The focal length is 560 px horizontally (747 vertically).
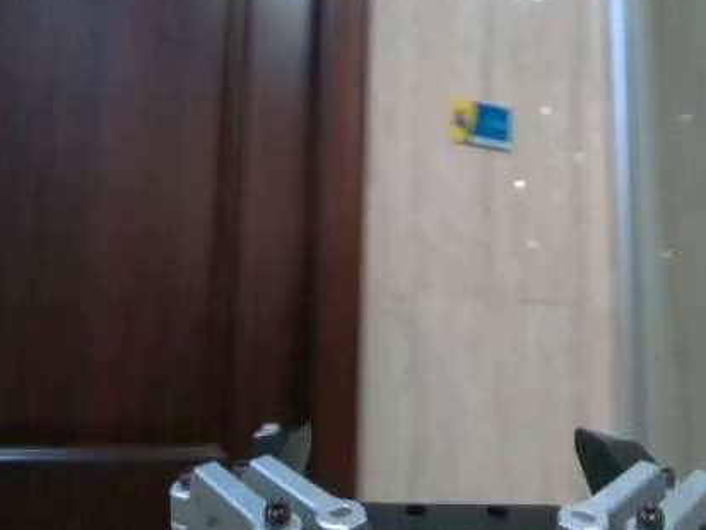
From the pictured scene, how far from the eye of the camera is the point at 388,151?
0.947 m

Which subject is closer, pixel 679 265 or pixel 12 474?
pixel 12 474

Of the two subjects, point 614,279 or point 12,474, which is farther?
point 614,279

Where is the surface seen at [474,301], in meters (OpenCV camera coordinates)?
(0.213, 0.048, 0.950)

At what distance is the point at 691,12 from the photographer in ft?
3.356

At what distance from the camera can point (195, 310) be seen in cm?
94.4

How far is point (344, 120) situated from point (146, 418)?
0.472 m

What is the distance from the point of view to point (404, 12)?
3.209ft

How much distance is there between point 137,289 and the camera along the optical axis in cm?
92.9

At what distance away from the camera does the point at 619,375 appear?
98.9cm

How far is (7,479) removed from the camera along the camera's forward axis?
0.874 metres

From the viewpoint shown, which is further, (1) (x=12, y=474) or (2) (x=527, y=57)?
(2) (x=527, y=57)

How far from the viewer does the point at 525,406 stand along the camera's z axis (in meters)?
0.947

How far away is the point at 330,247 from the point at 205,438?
308 millimetres

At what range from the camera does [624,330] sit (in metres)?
0.997

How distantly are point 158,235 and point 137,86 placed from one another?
18.9cm

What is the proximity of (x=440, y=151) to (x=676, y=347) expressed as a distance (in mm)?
507

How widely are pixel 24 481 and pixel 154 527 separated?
18.9 centimetres

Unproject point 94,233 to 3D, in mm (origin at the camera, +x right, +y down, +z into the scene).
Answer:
(-400, -37, 923)

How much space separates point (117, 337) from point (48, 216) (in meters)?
0.172

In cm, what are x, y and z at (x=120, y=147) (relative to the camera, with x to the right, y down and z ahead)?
(-37.0, -14.2, 94.3)
